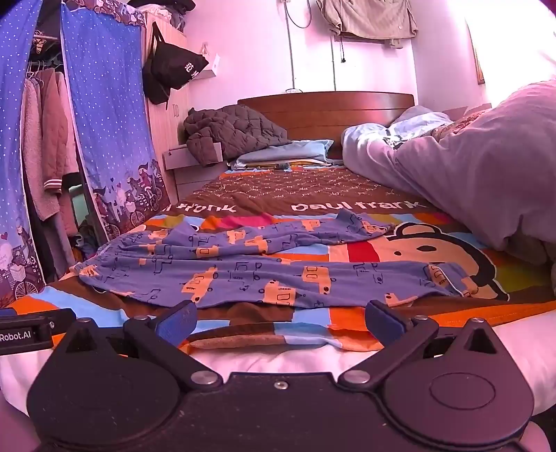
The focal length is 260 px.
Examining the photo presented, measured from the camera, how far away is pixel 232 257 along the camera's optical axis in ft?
1.554

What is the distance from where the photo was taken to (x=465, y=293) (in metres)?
0.282

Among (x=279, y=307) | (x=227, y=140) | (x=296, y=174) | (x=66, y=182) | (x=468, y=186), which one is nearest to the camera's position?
(x=279, y=307)

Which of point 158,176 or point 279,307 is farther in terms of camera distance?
point 158,176

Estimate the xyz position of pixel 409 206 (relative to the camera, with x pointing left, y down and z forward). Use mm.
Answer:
(-384, -99, 708)

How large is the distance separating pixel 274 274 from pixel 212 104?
6.993ft

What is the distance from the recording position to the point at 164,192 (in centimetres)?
145.9

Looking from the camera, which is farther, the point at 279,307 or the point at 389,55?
the point at 389,55

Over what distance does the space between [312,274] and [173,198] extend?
164.2 centimetres

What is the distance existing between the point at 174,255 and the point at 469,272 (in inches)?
21.22

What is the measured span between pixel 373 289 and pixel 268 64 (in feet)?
7.164

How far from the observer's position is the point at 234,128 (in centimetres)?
161.4

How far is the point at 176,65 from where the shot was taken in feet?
4.098

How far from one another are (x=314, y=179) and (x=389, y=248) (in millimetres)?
777

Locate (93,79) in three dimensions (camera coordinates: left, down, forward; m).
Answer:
(0.900, -0.766, 0.815)

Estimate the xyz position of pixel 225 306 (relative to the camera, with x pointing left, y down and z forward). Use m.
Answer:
(0.073, 0.087, 0.327)

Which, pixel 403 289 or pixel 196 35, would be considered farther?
pixel 196 35

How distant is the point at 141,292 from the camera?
35.3 cm

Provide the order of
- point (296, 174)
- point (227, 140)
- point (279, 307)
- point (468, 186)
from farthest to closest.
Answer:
point (227, 140) → point (296, 174) → point (468, 186) → point (279, 307)

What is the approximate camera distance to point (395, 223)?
0.601 meters

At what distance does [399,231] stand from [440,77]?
1688 mm

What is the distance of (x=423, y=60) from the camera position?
4.956ft

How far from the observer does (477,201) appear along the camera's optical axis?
39.0 cm
